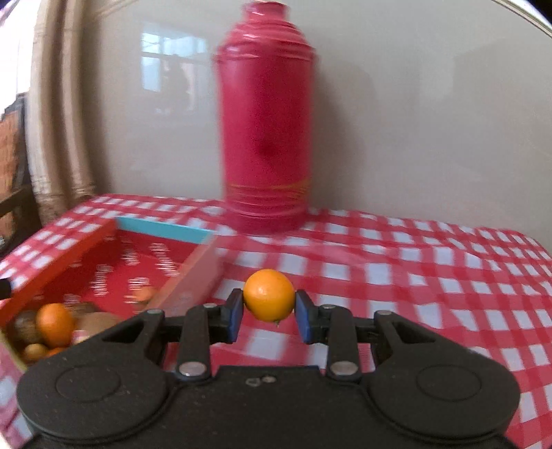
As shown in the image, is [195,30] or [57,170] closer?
[195,30]

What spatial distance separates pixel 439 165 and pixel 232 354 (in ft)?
1.536

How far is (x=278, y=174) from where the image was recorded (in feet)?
1.135

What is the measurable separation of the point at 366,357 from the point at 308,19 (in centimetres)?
51.2

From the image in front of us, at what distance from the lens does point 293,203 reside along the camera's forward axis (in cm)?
37.7

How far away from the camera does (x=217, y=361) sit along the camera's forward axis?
0.647ft

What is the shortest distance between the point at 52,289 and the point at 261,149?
316mm

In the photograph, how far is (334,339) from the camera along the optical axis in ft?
0.237

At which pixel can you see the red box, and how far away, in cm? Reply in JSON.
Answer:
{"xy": [103, 272], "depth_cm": 29.1}

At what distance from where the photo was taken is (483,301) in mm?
233

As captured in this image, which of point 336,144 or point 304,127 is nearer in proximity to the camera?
point 304,127

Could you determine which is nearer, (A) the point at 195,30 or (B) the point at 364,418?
(B) the point at 364,418

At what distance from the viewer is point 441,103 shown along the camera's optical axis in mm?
346

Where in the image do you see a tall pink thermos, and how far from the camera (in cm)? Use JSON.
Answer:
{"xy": [265, 121], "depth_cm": 30.0}

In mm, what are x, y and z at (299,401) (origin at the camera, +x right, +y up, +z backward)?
(7, -36, -46)

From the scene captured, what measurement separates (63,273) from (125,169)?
1.419 feet

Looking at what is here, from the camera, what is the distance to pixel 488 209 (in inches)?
15.58

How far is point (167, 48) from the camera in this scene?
16.38 inches

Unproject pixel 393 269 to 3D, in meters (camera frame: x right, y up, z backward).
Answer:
(0.157, -0.045, -0.296)
